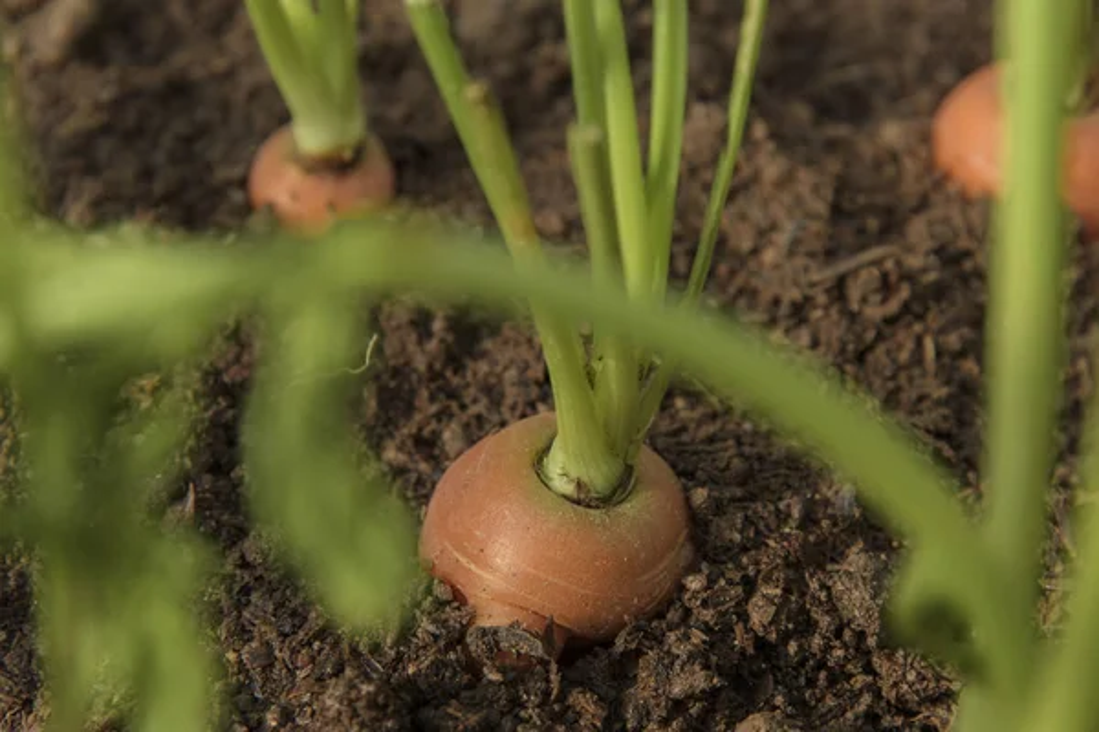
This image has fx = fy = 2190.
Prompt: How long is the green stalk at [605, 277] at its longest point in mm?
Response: 48

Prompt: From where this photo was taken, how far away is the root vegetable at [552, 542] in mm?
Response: 330

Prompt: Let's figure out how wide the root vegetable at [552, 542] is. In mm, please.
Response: 40

